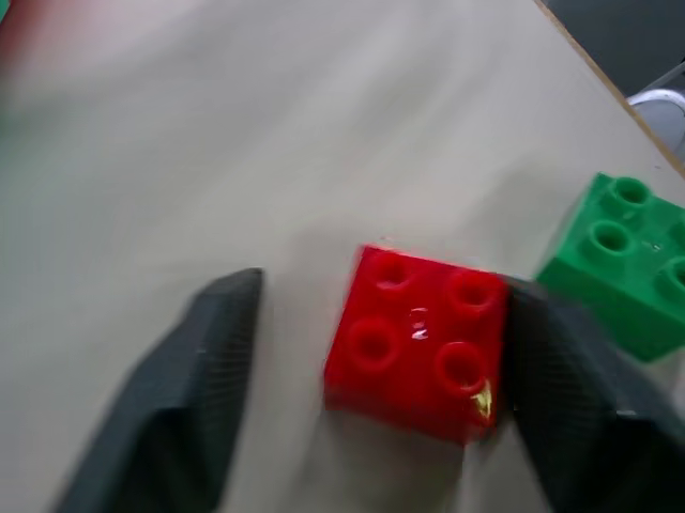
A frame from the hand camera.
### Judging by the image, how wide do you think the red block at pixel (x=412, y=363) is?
Just about 3.3 cm.

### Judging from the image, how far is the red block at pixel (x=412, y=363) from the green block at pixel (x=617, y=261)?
Around 5.1 cm, point to point.

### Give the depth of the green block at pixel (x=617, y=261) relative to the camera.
Looks like 9.1 cm.

